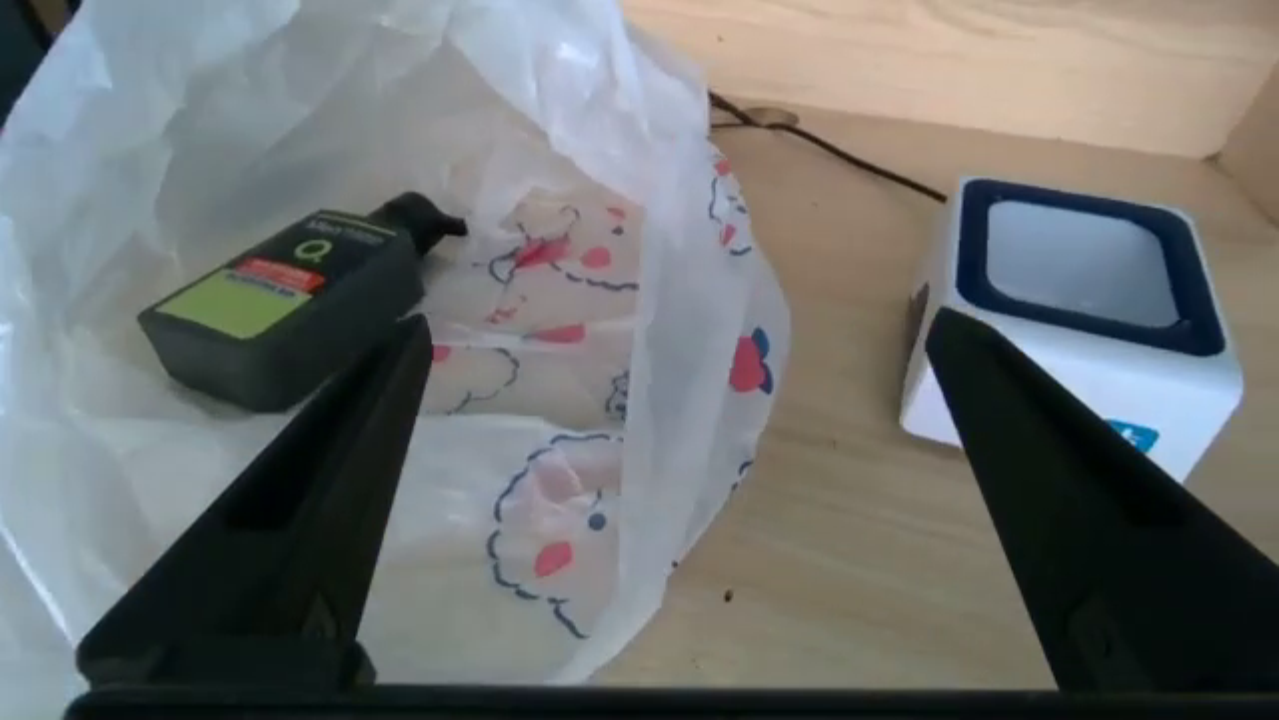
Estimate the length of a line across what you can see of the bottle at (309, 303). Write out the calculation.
True size ≈ 14.6 cm
Endpoints: (178, 380), (458, 218)
Apparent size = √((458 - 178)² + (380 - 218)²) = 323 px
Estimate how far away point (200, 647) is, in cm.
6.2
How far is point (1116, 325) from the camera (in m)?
0.234
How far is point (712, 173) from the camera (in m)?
0.266
